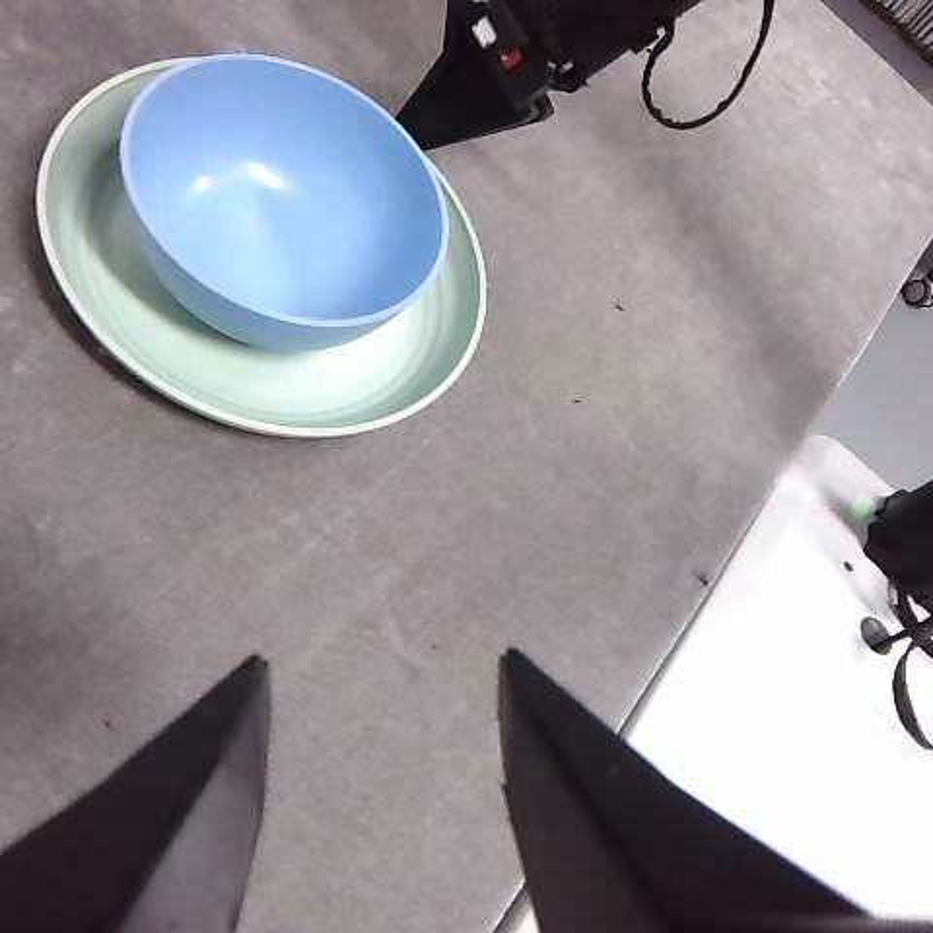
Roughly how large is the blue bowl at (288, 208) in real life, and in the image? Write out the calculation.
Real size ~ 13.7 cm
Edges: (237, 54), (334, 344)
Apparent size = sqrt((334 - 237)**2 + (344 - 54)**2) = 306 px
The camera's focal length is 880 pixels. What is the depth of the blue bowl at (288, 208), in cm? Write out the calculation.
Distance = focal length * real size / apparent size = 880 * 13.7 / 306 = 39.4 cm
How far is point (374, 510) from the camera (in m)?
0.38
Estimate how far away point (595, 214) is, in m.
0.53
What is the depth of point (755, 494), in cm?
47.0
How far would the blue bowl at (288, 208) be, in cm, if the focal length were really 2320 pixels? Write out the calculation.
Distance = focal length * real size / apparent size = 2320 * 13.7 / 306 = 103.9 cm
